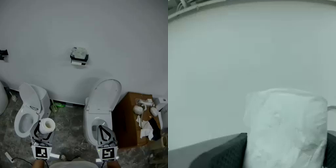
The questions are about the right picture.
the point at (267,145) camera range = 0.065 metres.
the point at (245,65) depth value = 0.907 metres.
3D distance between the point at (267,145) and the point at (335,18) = 2.022 metres.
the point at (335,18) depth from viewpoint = 1.082 metres.
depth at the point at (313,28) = 1.004 metres.
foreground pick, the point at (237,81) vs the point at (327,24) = The point at (237,81).
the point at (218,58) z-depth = 0.952 metres.
